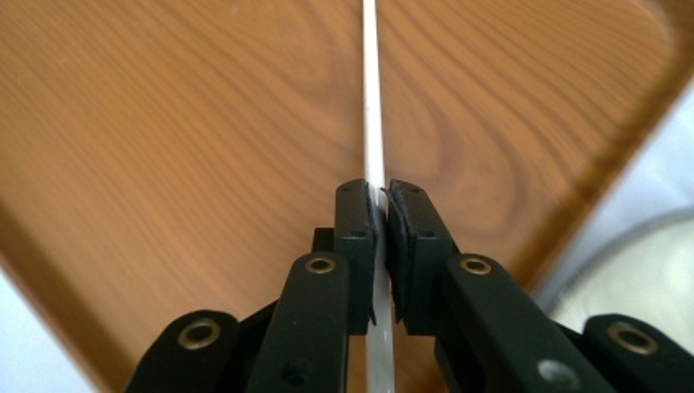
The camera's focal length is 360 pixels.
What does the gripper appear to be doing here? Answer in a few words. Gripping a thin white stick
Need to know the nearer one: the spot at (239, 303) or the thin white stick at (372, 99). The spot at (239, 303)
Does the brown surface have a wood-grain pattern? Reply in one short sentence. Yes, it has a wood-grain pattern.
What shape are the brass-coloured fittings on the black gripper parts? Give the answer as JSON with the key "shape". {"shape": "ring"}
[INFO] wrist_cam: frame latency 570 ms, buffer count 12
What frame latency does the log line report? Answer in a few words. 570 ms
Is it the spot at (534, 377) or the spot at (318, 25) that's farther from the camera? The spot at (318, 25)
